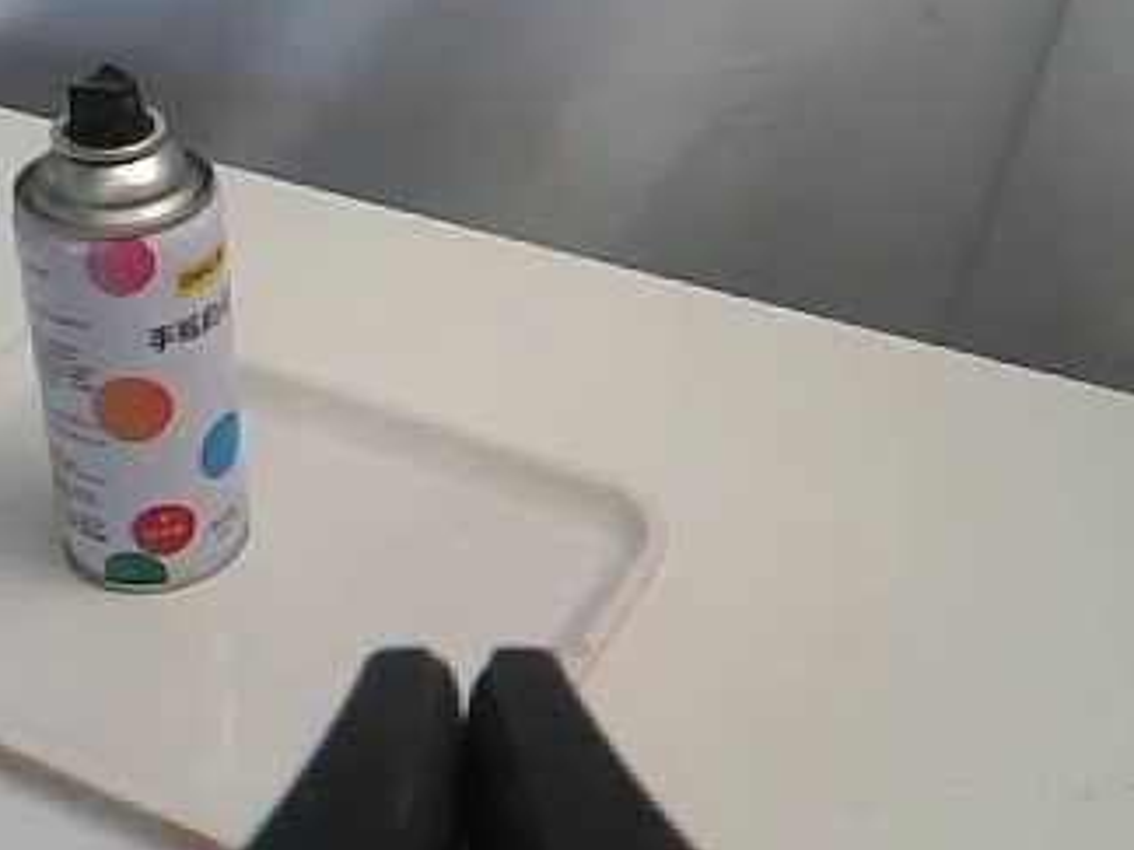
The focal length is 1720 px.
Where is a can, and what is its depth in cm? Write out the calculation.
Position in the image: (117, 211)
Edge pixels: (34, 341), (228, 314)
Size in pixels = sqrt((228 - 34)**2 + (341 - 314)**2) = 196 px
Real size ~ 5.5 cm
Distance from the camera = focal length * real size / size in pixels = 1720 * 5.5 / 196 = 48.3 cm
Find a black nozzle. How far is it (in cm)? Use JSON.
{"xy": [110, 117], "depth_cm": 46.5}
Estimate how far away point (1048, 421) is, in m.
0.642
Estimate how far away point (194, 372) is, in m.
0.497
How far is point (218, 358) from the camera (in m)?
0.506
